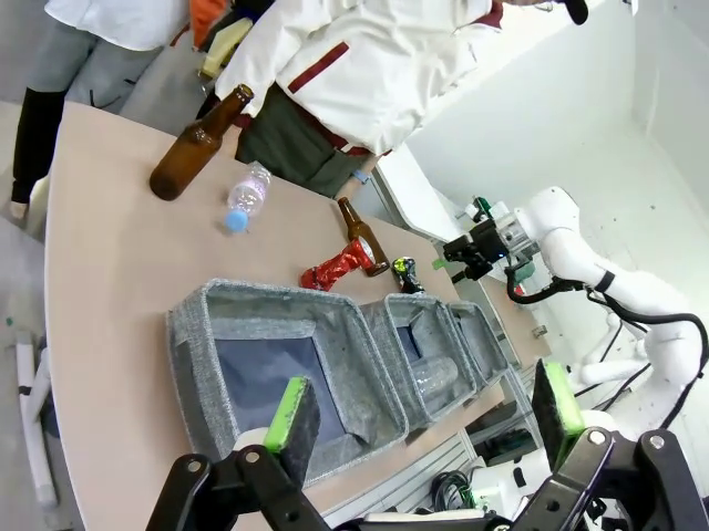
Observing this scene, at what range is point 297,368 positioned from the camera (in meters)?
0.535

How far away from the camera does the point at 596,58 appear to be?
1.698 m

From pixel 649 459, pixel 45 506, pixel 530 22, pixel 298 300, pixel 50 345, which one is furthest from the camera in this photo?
pixel 530 22

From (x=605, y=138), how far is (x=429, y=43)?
2619mm

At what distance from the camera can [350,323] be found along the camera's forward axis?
58.5 centimetres

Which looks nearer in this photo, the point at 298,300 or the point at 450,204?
the point at 298,300

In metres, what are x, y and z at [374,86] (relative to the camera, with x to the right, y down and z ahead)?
(0.042, -0.370, 0.751)

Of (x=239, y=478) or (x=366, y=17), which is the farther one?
(x=366, y=17)

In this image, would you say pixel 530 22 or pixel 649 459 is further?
pixel 530 22

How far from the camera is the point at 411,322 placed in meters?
0.853

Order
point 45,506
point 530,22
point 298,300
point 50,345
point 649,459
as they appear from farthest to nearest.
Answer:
point 530,22, point 45,506, point 298,300, point 50,345, point 649,459

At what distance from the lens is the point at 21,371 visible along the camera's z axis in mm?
797

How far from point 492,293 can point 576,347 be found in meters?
1.190

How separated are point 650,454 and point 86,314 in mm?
434

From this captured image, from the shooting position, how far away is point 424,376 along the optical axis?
727 millimetres

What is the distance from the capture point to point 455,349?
0.837 metres

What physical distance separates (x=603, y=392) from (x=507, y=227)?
193.0 cm

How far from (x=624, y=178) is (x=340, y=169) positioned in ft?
8.649

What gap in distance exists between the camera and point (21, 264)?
0.936 metres

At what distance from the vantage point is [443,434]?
778mm

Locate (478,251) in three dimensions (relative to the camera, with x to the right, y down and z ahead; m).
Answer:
(0.272, -0.043, 0.856)

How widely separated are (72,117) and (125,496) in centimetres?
46.6

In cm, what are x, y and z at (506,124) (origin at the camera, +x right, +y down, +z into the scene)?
(87.0, -83.8, 208.2)
